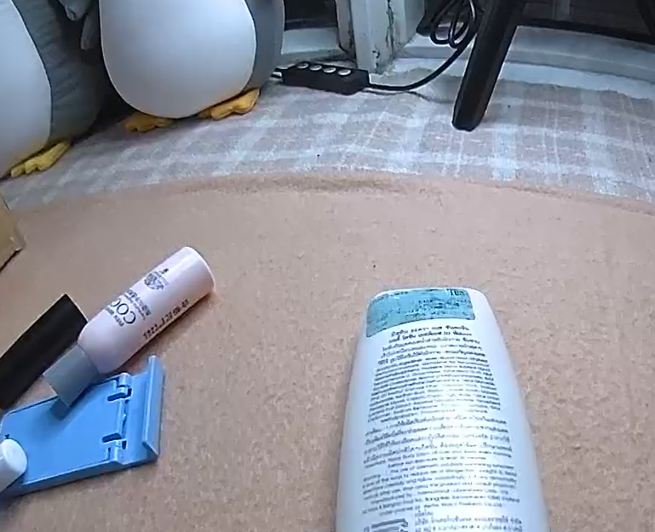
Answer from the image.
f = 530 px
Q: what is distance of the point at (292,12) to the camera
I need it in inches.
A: 16.1 in.
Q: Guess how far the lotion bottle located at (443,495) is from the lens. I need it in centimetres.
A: 9.2 cm.
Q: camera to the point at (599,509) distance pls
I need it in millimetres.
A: 110 mm.
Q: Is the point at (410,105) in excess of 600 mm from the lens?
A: No.
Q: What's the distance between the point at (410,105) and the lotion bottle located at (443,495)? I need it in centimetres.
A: 25.8 cm.
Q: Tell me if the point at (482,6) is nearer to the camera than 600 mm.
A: Yes.
